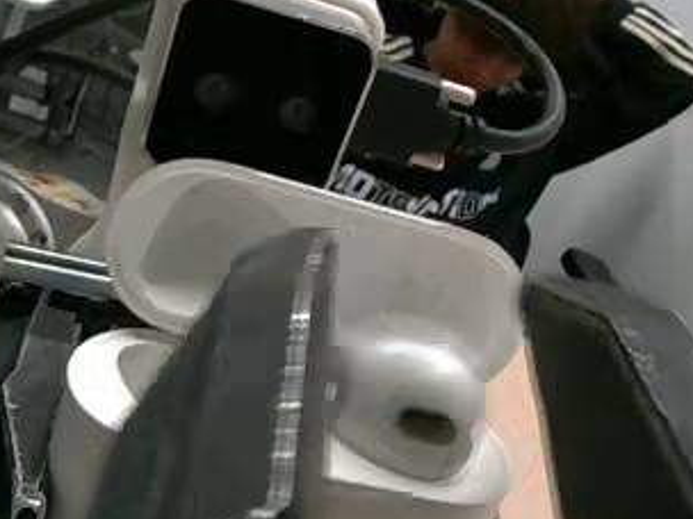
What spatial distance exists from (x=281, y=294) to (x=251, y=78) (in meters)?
0.109

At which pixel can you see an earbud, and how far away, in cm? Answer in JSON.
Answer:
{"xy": [406, 415], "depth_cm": 10.8}

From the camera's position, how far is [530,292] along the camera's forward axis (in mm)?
93

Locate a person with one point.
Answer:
[561, 58]

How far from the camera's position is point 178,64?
17.9cm

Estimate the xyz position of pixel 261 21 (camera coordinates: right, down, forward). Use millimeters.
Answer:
(-17, -47, 175)

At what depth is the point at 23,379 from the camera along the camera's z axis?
0.127m

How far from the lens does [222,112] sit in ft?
0.607

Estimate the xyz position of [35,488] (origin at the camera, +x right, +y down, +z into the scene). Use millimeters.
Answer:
(-38, 28, 111)

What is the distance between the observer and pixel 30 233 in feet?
0.826

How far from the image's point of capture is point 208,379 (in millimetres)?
70

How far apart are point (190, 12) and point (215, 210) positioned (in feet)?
0.216

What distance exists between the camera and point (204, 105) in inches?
7.23

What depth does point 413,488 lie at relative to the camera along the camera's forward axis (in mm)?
106

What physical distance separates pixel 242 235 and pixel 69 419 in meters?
0.034
